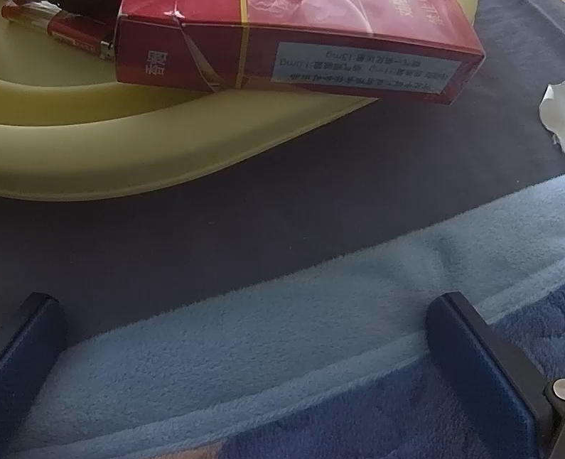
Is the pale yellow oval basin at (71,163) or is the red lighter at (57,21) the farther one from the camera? red lighter
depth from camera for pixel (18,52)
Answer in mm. 140
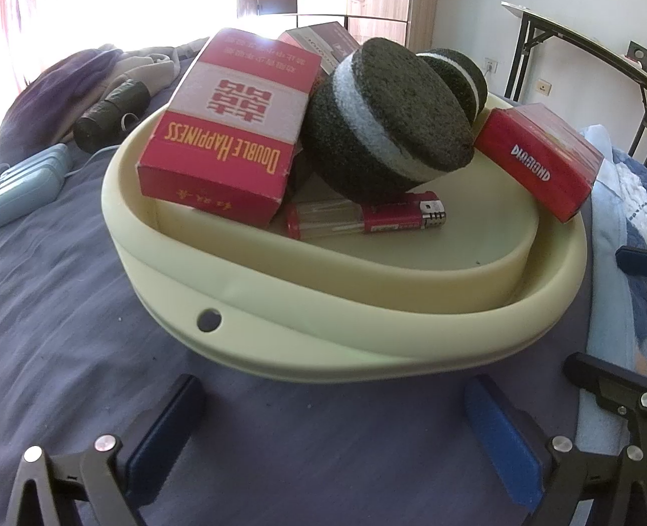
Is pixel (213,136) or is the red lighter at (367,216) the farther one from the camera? red lighter at (367,216)
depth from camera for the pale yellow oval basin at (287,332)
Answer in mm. 78
